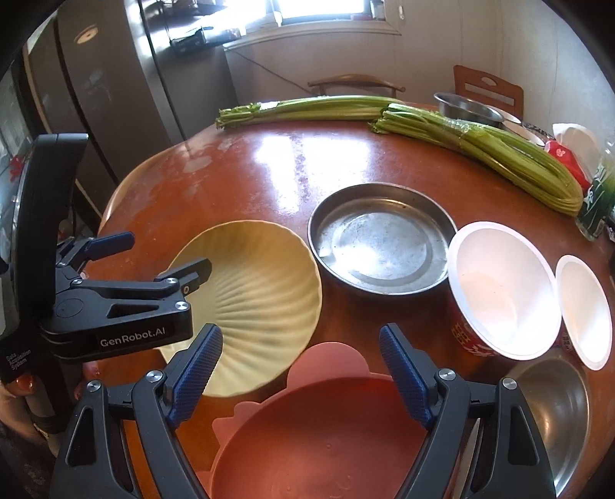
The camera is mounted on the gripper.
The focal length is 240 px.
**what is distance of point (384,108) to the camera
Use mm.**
approx. 363 millimeters

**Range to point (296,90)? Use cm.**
approx. 104.4 centimeters

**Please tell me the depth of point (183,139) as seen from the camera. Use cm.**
approx. 75.2 centimeters

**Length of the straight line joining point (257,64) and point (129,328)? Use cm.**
approx. 138.6 centimeters

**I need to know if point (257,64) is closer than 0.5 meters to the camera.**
no

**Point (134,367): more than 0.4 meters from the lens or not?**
no

